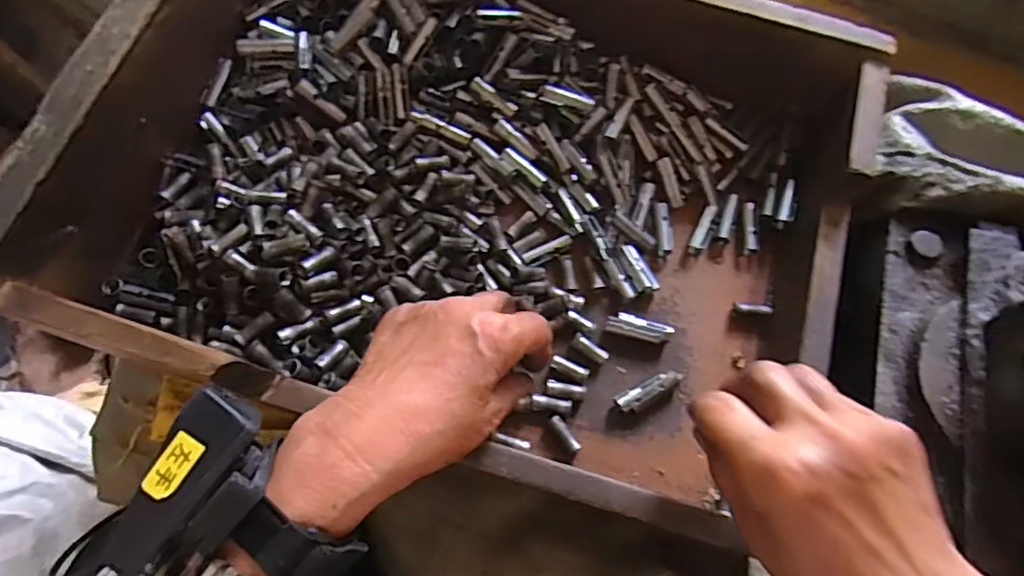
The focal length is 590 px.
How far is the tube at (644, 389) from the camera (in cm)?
38.1
